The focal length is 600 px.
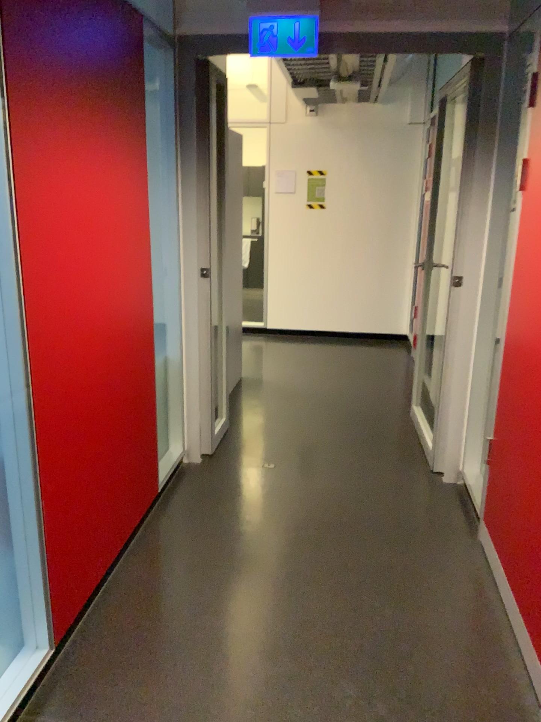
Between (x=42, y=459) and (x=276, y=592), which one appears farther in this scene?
(x=276, y=592)

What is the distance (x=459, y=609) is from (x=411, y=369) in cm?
222

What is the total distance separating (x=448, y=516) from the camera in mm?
2881

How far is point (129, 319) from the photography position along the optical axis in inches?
95.5

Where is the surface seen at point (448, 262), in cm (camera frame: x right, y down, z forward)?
(92, -47, 311)

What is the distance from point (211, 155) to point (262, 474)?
172 cm

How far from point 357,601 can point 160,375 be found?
51.7 inches

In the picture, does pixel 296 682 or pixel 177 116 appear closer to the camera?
pixel 296 682

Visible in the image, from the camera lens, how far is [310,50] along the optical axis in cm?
284

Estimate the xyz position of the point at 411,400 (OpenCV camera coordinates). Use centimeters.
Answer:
(97, 33, 414)

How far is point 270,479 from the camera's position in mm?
3229

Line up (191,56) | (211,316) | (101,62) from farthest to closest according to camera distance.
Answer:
(211,316), (191,56), (101,62)

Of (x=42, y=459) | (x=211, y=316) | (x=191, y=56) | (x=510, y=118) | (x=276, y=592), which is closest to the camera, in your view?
(x=42, y=459)

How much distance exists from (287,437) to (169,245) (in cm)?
148

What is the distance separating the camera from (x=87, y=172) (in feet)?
6.45

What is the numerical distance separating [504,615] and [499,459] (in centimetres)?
57

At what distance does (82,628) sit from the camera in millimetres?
2086

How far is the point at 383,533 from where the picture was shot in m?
2.73

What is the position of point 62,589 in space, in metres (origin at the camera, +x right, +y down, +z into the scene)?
(-0.67, 0.76, 1.94)

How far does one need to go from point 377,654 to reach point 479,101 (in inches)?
94.9

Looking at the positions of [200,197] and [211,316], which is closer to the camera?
[200,197]

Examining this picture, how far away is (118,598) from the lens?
2254 millimetres

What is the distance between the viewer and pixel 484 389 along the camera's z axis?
2805 millimetres
